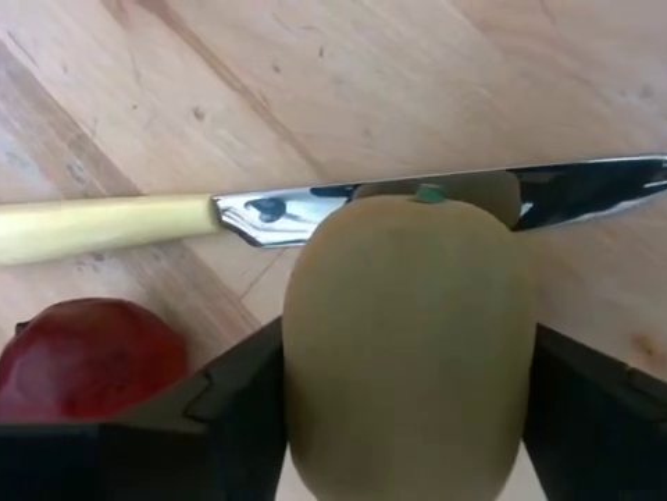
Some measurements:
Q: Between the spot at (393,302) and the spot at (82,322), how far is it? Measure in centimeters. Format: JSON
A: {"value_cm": 9.0}
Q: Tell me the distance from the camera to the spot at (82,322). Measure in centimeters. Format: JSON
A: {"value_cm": 11.9}
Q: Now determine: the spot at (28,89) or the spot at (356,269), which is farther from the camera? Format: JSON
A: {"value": "spot at (28,89)"}
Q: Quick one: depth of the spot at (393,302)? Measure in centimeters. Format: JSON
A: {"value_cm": 7.1}
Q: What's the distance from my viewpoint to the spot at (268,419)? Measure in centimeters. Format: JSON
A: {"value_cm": 7.9}
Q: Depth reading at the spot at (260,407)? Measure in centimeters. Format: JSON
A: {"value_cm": 7.5}
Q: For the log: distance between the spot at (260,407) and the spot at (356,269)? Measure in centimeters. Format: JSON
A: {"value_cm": 2.8}
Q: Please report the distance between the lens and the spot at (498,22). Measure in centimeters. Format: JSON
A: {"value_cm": 9.2}
